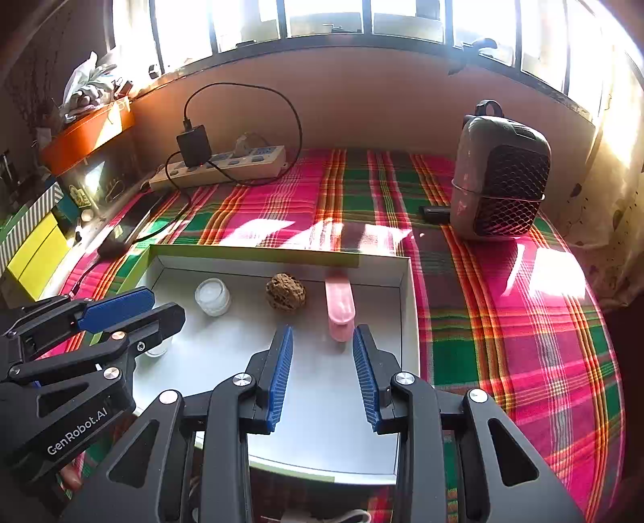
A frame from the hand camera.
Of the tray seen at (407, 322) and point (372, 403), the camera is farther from the tray seen at (407, 322).
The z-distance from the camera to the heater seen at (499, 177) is 17 centimetres.
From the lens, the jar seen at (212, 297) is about 18 centimetres away.
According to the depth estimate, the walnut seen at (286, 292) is 17 centimetres from the camera.
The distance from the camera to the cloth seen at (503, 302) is 18 centimetres.
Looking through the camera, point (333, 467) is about 11 centimetres away.
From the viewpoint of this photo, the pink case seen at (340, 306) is 16 centimetres away.
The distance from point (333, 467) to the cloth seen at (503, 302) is 19 centimetres.
